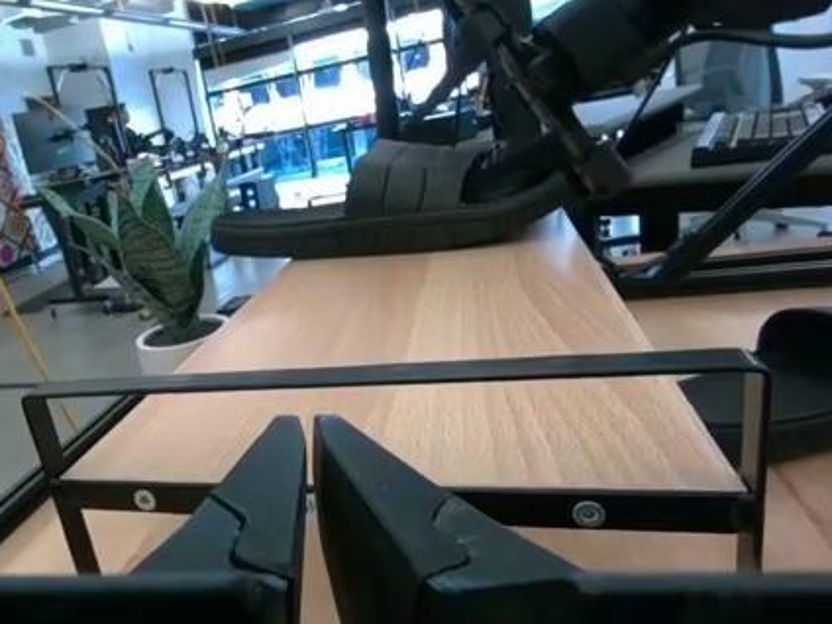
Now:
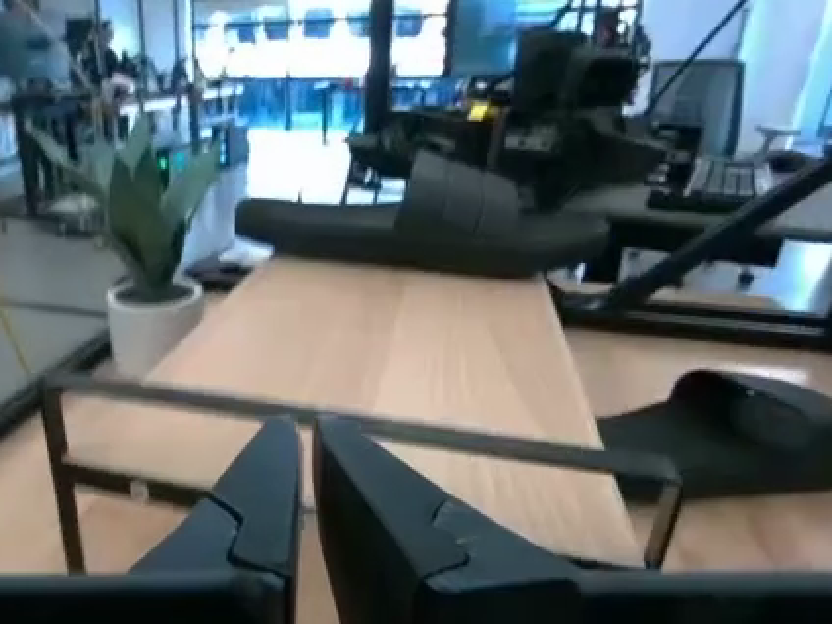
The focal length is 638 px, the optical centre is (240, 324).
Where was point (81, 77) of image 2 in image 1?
[107, 159]
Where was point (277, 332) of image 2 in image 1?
[294, 328]
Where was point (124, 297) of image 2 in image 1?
[153, 339]
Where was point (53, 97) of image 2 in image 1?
[83, 180]
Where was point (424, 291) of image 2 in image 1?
[451, 267]
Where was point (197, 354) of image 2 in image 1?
[209, 360]
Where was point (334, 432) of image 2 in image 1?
on the gripper
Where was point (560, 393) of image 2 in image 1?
[613, 332]
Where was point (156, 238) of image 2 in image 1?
[171, 271]
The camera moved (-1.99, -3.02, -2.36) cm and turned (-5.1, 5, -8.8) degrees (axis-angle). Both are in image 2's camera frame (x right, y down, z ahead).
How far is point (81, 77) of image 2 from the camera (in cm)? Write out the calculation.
In image 1: (107, 159)
Lens distortion: small
With the camera's turn undone = (107, 159) rotated by (5.1, -5, 8.8) degrees = (76, 69)
Disparity in y = 69 - 77 = -8 px, too small to triangulate
Estimated depth ~ 401.5 cm
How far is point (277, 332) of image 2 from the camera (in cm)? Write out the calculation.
In image 1: (294, 328)
Lens distortion: small
With the camera's turn undone = (294, 328) rotated by (5.1, -5, 8.8) degrees = (242, 275)
Disparity in y = 275 - 332 = -57 px
Pixels from centre = 275 - 324 = -49 px
Depth = (focal length * move down - pixels from centre * move ahead) / disparity = (638 * (-3.02) - (-49) * (-2.36)) / (-57) = (-1926.76 - 115.64) / (-57) = -2042.4 / (-57) = 35.8 cm
